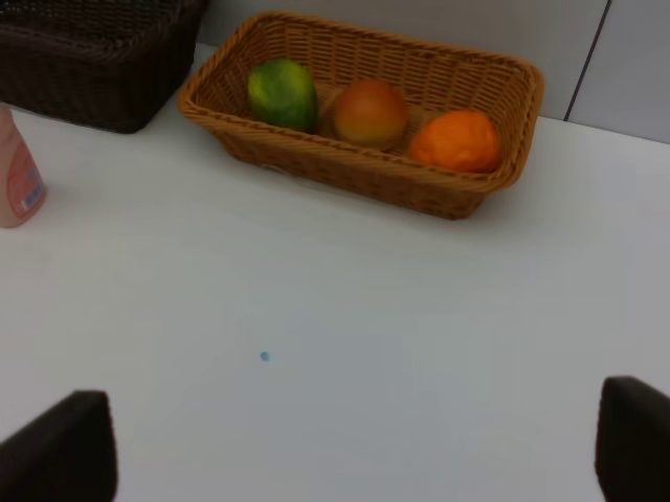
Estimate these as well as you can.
What distance lies between the fruit basket at pixel (361, 176) and the tips of the gripper?
Answer:
41 cm
gripper to the pink bottle at pixel (16, 173): go left or go right?
Answer:
left
Would the gripper still be short of the pink bottle at pixel (16, 173) after advancing 76 cm in the direction it points? Return a boolean.
Answer:
false
